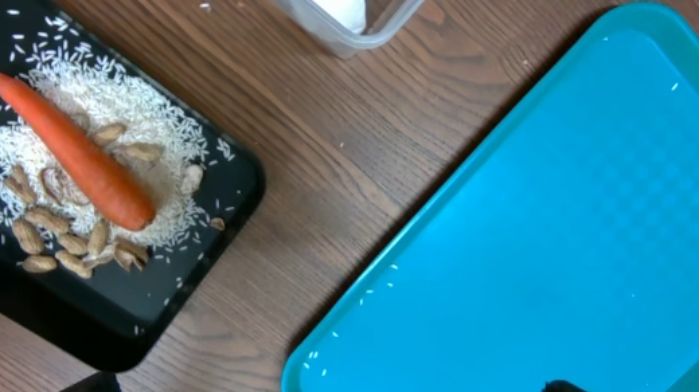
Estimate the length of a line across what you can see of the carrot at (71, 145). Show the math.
Real size ≈ 12.9 cm
Edges: (10, 77), (144, 226)
Size in pixels = sqrt((144 - 10)^2 + (226 - 77)^2) = 200 px
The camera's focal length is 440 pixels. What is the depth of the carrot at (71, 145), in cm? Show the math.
Distance = focal length * real size / size in pixels = 440 * 12.9 / 200 = 28.4 cm
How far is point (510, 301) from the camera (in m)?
0.35
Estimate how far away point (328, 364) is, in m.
0.35
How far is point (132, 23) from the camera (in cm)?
28.9
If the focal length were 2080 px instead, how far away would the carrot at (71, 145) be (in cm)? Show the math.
Distance = focal length * real size / size in pixels = 2080 * 12.9 / 200 = 134.2 cm
